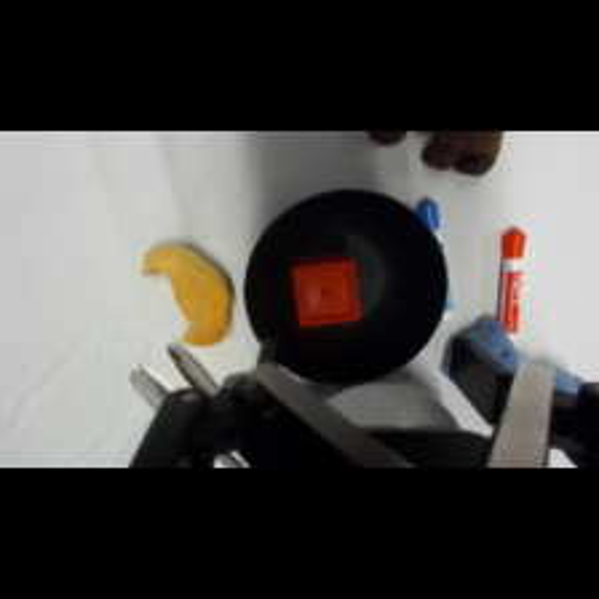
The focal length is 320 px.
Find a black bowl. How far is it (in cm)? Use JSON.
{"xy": [402, 274], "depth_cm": 32.5}
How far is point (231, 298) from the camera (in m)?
0.329
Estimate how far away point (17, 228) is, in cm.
32.5
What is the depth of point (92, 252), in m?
0.331
